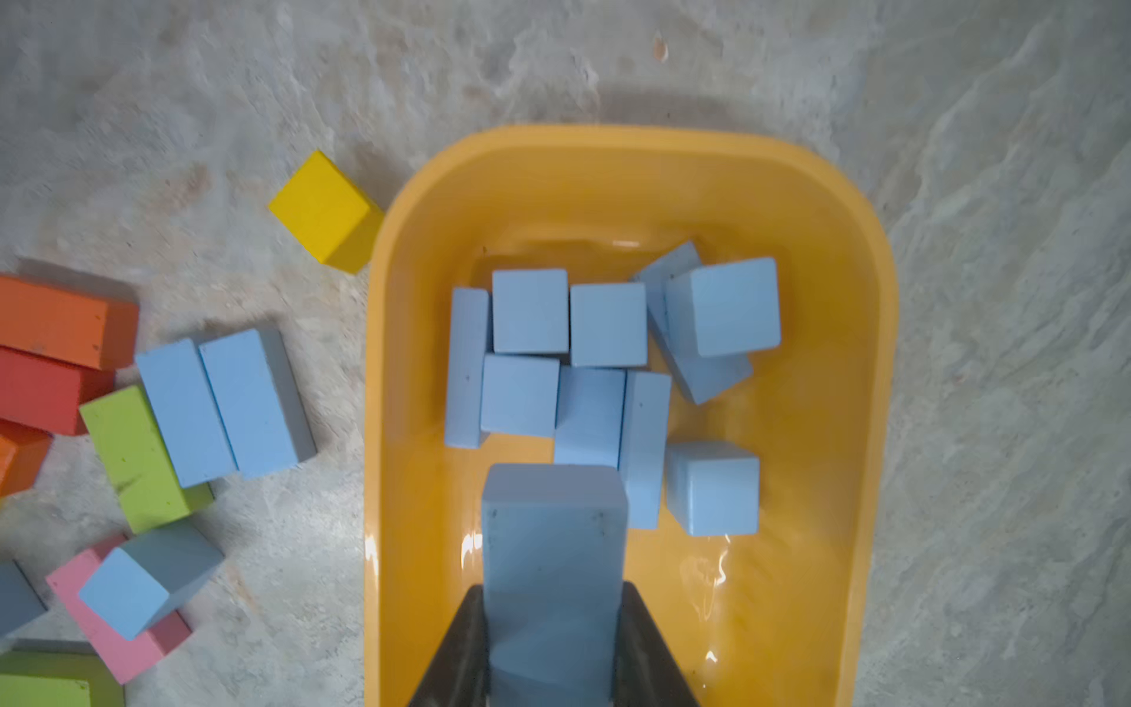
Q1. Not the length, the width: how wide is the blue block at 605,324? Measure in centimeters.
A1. 3.0 centimeters

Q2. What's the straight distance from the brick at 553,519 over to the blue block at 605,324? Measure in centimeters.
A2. 9.5 centimeters

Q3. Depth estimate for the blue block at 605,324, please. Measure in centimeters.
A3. 15.6 centimeters

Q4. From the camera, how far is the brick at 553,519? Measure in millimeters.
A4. 74 millimeters

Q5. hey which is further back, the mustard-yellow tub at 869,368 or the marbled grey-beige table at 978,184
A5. the marbled grey-beige table

